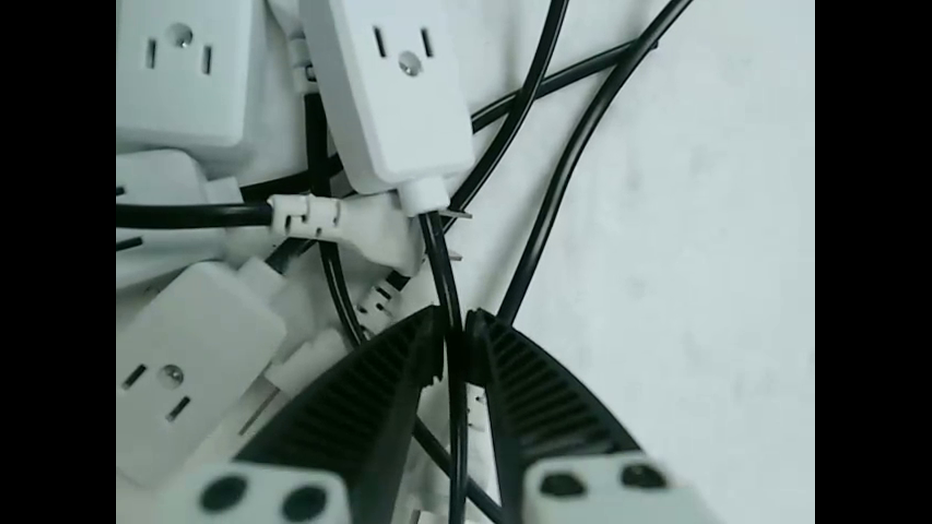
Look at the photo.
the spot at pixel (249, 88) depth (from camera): 12.3 centimetres
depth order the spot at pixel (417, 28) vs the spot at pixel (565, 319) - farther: the spot at pixel (565, 319)
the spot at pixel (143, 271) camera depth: 11.5 centimetres
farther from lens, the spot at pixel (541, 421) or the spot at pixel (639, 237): the spot at pixel (639, 237)
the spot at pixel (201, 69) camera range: 11.7 centimetres
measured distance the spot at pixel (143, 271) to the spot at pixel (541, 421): 9.7 centimetres
